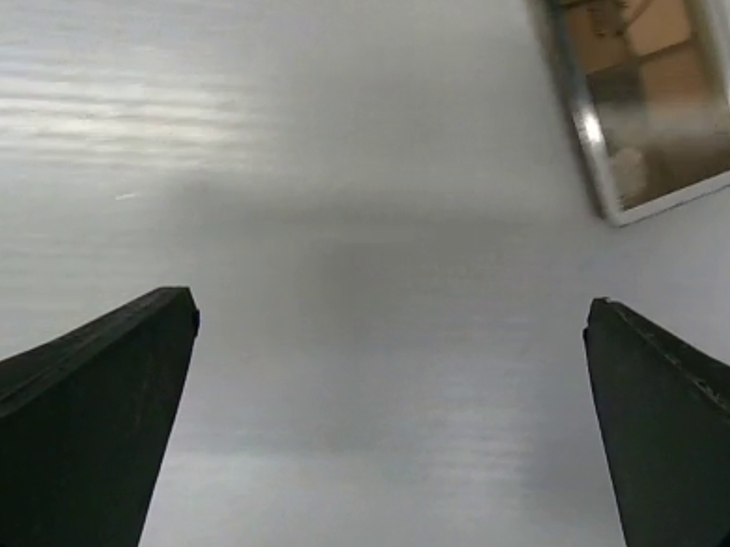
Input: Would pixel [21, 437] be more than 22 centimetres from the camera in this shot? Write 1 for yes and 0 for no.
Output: 0
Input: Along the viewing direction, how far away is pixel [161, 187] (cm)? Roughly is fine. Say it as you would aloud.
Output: Twenty-one centimetres
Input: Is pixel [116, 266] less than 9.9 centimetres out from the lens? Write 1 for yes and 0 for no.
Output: 0
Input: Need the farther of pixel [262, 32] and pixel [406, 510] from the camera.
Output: Pixel [406, 510]
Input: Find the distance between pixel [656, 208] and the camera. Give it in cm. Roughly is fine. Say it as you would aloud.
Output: Twenty-one centimetres
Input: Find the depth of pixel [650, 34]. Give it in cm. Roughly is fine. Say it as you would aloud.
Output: Twenty centimetres
